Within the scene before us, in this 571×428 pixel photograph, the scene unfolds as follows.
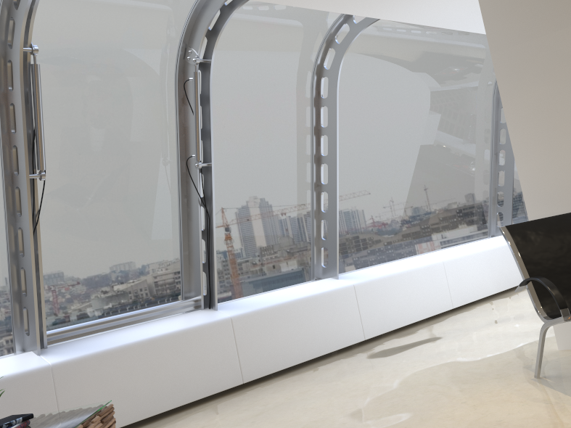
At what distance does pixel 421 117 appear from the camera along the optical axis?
25.8 ft

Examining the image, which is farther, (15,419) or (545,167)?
(545,167)

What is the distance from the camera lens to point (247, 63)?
19.7ft

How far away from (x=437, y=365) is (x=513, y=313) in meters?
2.14

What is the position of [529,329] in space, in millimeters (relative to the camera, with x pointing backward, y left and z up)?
(-5538, -2122, -1008)

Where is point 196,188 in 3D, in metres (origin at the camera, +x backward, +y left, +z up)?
(-5.59, 0.76, 0.22)

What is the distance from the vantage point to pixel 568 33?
171 inches

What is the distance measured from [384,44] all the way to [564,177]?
313cm

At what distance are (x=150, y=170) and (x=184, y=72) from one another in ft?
2.94

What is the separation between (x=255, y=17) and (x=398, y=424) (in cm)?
370

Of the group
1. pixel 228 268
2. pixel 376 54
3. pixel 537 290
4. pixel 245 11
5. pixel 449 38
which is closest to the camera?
pixel 537 290

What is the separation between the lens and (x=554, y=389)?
11.8 ft

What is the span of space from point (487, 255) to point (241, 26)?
175 inches

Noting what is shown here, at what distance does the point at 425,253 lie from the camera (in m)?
8.10

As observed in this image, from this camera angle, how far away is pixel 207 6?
17.0ft

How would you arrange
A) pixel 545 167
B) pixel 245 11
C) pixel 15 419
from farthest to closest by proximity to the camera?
pixel 245 11 > pixel 545 167 > pixel 15 419

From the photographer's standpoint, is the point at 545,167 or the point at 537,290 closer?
the point at 537,290

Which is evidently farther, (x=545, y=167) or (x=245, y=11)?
(x=245, y=11)

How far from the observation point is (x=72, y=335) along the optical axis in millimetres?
5054

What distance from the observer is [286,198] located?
6.55 metres

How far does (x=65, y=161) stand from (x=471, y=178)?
18.5 ft

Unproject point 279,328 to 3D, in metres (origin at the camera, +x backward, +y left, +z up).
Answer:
(-5.88, 0.05, -1.04)

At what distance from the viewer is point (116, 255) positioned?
5.40 metres
